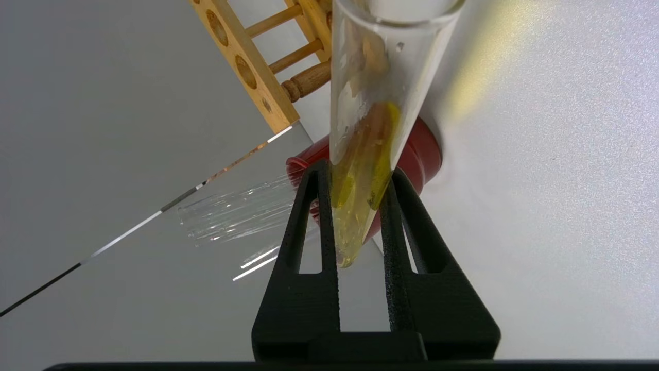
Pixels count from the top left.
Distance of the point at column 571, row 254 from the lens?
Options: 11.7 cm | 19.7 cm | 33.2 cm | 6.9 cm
19.7 cm
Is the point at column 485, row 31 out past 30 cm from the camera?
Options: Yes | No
No
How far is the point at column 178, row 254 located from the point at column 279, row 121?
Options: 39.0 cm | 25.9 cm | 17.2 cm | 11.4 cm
25.9 cm
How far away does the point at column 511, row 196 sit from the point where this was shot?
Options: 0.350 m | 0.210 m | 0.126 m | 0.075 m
0.210 m
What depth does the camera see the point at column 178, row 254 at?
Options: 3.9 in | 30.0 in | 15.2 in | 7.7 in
15.2 in
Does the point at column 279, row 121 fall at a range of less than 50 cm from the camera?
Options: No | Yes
Yes
